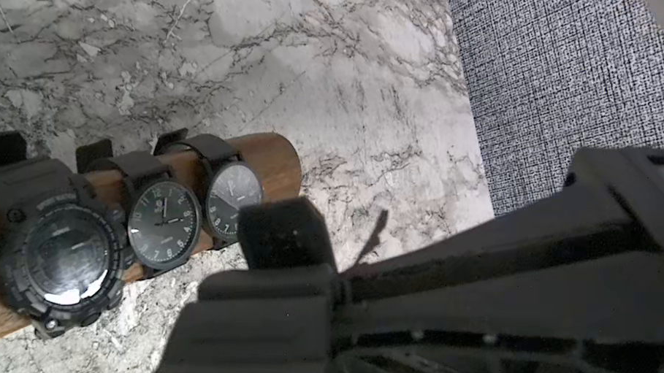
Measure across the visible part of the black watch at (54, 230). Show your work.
True span ≈ 6.4 cm
Edge pixels: (38, 157), (76, 325)
Span in the image = √((76 - 38)² + (325 - 157)²) = 172 px
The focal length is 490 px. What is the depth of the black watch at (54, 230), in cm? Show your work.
Depth = focal length · true span / span in the image = 490 · 6.4 / 172 = 18.2 cm
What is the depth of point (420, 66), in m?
0.58
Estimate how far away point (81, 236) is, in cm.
18.8
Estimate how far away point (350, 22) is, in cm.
49.5
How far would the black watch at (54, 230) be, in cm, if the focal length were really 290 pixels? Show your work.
Depth = focal length · true span / span in the image = 290 · 6.4 / 172 = 10.8 cm
